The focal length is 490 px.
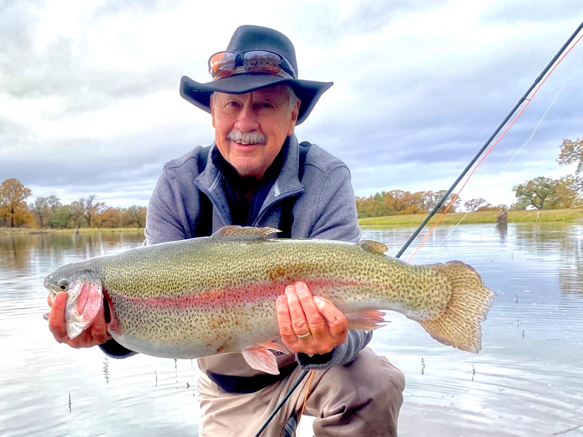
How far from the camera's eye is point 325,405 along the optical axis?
137 inches

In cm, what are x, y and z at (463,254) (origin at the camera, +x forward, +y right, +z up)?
(1775, 630, -130)

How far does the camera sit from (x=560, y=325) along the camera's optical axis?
24.3 feet

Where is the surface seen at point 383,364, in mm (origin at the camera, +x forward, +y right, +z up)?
(3562, 674, -1074)

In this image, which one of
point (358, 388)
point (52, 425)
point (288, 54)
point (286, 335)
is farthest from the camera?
point (52, 425)

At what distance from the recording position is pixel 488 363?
230 inches

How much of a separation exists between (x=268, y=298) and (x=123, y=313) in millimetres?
954

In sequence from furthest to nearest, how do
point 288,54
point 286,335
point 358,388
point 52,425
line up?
1. point 52,425
2. point 288,54
3. point 358,388
4. point 286,335

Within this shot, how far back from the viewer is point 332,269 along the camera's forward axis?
2.81m

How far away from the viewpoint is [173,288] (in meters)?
2.98

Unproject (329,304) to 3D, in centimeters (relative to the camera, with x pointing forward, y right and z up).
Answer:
(273, 21, -49)

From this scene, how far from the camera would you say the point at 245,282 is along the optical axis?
113 inches

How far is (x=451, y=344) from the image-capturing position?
2775 mm

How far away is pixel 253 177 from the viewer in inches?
157

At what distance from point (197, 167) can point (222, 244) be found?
1262mm

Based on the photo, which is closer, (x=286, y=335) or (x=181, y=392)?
(x=286, y=335)

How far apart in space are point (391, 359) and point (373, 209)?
60.5 metres

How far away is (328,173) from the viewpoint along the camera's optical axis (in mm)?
3916

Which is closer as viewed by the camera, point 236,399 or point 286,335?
point 286,335

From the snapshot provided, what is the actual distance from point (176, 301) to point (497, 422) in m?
3.11

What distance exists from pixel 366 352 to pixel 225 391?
1.19m

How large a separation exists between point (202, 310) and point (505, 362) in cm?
446

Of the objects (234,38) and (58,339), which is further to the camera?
(234,38)
